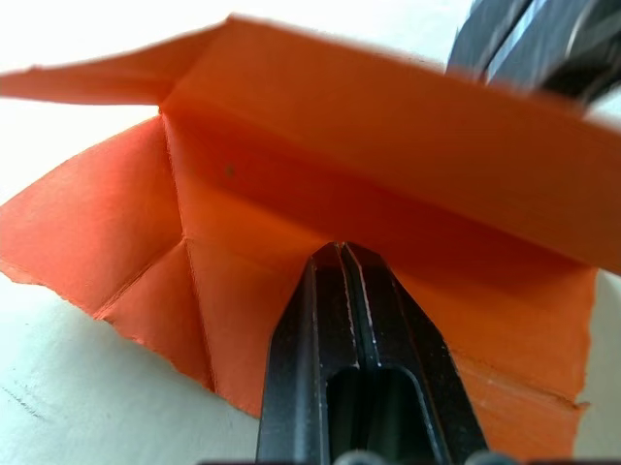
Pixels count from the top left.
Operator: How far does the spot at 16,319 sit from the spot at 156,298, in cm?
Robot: ~3.8 centimetres.
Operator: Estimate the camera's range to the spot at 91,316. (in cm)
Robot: ~8.6 centimetres.
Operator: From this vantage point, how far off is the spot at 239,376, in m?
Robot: ~0.083 metres.
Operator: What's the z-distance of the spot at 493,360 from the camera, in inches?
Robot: ~3.6 inches.
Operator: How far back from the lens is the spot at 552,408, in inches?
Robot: ~3.4 inches.
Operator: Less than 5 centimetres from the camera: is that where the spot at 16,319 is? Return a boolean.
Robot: False
